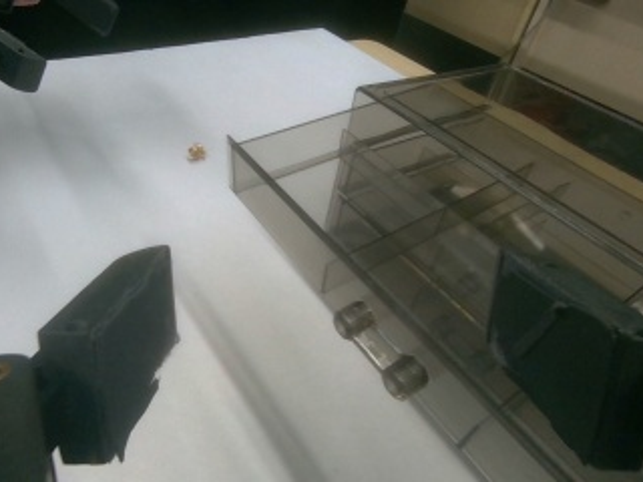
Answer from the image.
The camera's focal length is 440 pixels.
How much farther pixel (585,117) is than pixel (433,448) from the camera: 2.6 inches.
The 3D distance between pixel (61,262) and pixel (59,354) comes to 8.7 inches.
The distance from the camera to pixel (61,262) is 9.8 inches.
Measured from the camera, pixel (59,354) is 2.4 inches away.
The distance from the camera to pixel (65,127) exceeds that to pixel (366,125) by 4.2 inches.
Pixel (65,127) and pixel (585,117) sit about 14.8 inches from each other.
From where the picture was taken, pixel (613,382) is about 2.7 inches away.
